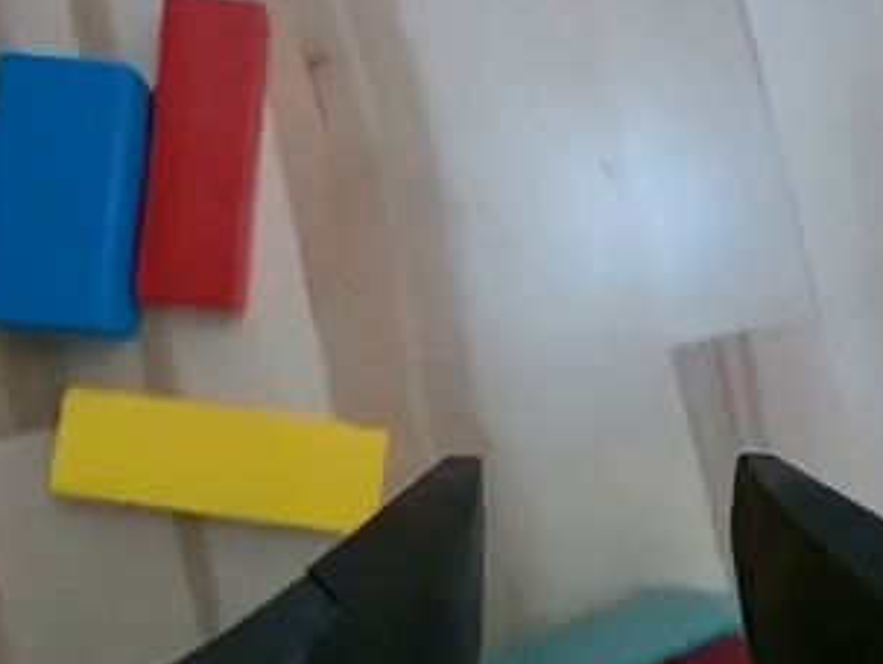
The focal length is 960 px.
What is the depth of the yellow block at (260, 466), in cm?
21.9
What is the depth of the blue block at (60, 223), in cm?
21.2
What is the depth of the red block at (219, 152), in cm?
21.9
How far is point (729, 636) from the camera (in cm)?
22.3
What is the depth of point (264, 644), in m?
0.065
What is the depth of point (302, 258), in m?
0.242
